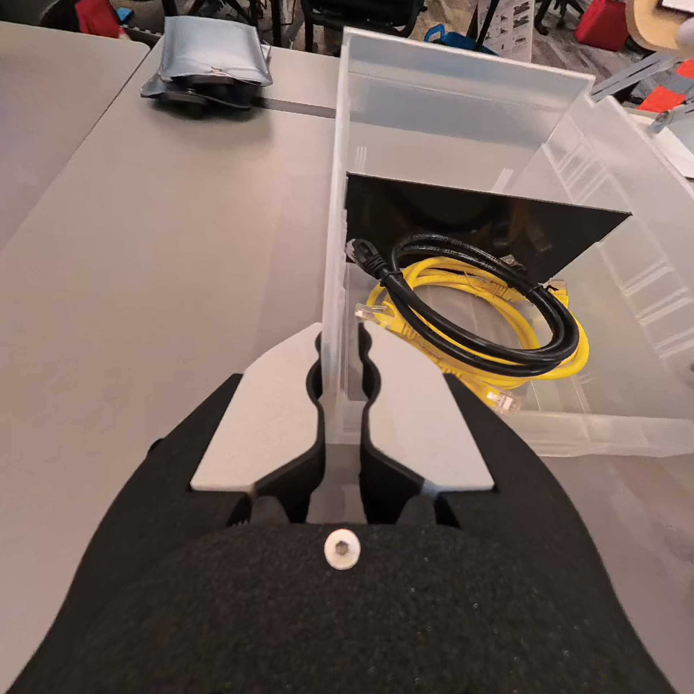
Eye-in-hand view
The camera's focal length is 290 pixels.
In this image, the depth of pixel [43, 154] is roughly 10.3 inches.
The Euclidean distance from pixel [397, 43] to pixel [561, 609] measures 12.9 inches.
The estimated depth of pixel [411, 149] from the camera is 12.3 inches.
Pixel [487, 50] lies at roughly 66.6 inches from the camera.
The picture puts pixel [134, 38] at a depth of 67.8 inches.
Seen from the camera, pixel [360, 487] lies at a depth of 6.6 inches.
